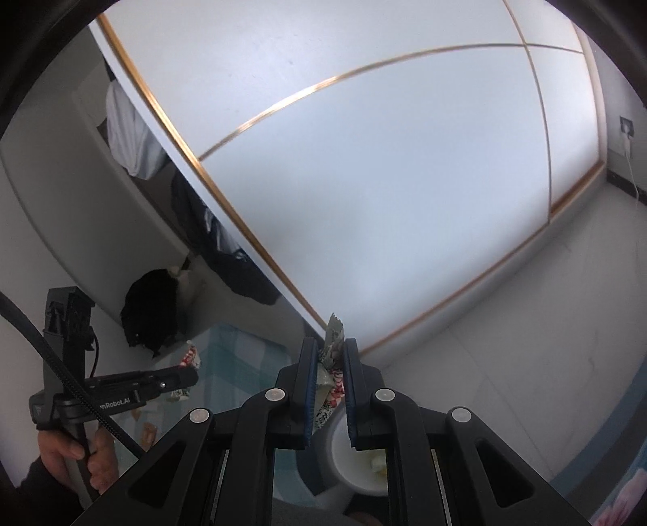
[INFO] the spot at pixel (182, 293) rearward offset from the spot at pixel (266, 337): 467 mm
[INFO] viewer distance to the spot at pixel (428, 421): 63 mm
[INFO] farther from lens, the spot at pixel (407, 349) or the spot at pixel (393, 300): the spot at pixel (407, 349)
